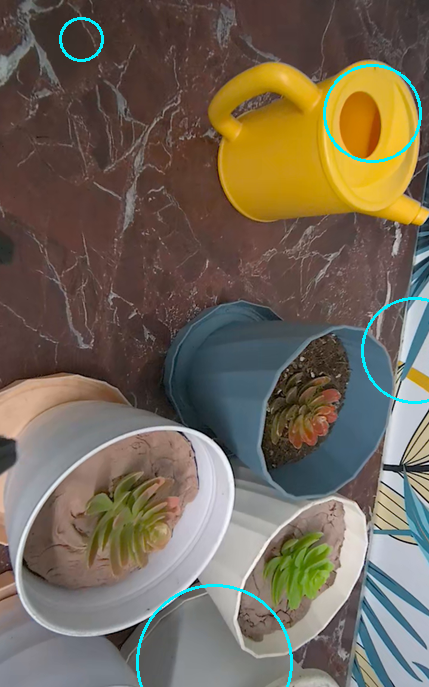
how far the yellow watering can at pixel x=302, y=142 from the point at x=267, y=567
0.316 m
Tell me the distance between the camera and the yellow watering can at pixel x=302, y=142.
0.273 m
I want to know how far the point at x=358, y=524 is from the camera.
0.353 m
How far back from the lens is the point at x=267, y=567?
0.315 m
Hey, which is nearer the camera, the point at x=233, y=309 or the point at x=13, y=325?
The point at x=13, y=325
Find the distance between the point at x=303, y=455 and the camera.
0.355 m
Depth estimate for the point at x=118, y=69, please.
0.299 m
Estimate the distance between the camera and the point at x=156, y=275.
0.343 m
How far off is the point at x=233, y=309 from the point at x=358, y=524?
0.220 m
